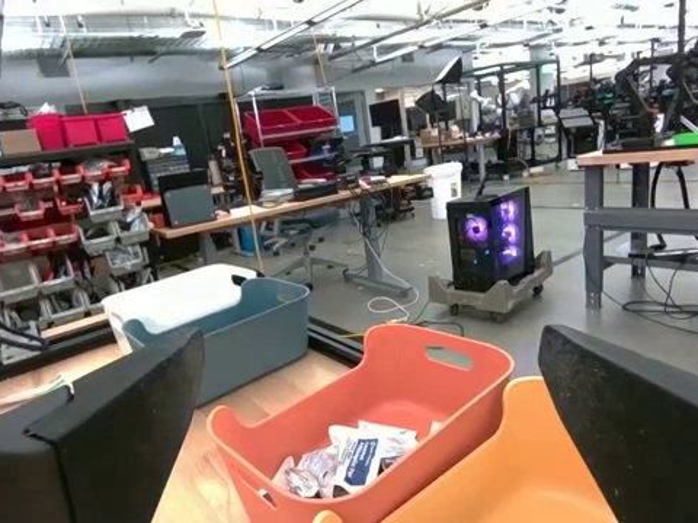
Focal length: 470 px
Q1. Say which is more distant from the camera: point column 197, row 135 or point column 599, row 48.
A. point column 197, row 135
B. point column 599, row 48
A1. B. point column 599, row 48

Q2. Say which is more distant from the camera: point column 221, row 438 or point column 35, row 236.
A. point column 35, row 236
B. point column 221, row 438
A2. A. point column 35, row 236

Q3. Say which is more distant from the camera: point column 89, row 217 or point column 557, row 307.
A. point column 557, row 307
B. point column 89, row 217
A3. A. point column 557, row 307

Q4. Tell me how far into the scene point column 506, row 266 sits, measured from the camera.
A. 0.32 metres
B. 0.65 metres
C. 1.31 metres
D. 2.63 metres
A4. D. 2.63 metres

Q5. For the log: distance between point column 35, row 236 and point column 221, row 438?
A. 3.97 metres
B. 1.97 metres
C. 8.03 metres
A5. B. 1.97 metres

